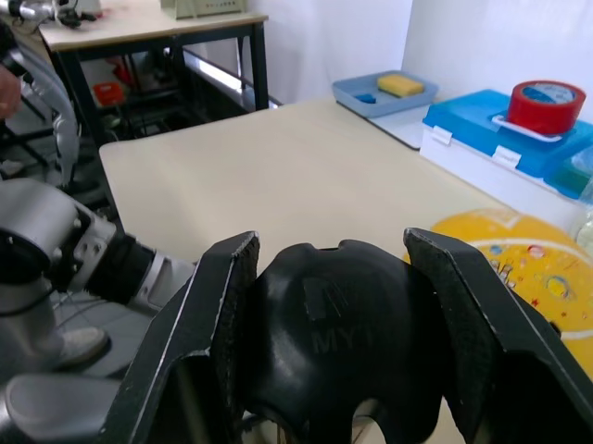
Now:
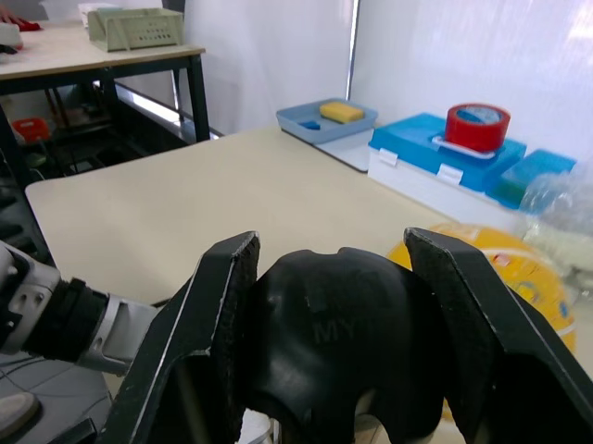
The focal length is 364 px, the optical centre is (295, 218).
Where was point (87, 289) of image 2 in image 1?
[137, 245]
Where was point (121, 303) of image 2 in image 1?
[165, 260]
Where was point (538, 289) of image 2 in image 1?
[572, 285]
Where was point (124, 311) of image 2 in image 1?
[168, 266]
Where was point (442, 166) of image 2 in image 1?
[499, 147]
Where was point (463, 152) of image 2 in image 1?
[525, 133]
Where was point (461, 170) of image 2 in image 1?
[520, 153]
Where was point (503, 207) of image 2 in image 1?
[562, 196]
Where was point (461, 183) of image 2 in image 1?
[518, 167]
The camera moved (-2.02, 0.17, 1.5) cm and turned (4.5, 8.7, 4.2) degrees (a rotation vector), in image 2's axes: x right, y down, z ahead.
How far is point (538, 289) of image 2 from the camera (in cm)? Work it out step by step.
Match in image 1: (572, 285)
Lens distortion: small
With the camera's turn undone = (572, 285) rotated by (-4.5, -8.7, -4.2) degrees = (501, 290)
Shift in x = 501 − 538 = -37 px
Pixels from centre = 501 − 295 = 206 px
Depth = (focal length × move right − pixels from centre × move ahead) / shift = (364 × (-2.02) − 206 × 1.5) / (-37) = (-735.28 − 309) / (-37) = -1044.28 / (-37) = 28.2 cm
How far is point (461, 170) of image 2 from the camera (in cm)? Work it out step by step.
Match in image 1: (520, 153)
Lens distortion: small
With the camera's turn undone = (520, 153) rotated by (-4.5, -8.7, -4.2) degrees = (444, 173)
Shift in x = 444 − 461 = -17 px
Pixels from centre = 444 − 295 = 149 px
Depth = (focal length × move right − pixels from centre × move ahead) / shift = (364 × (-2.02) − 149 × 1.5) / (-17) = (-735.28 − 223.5) / (-17) = -958.78 / (-17) = 56.4 cm
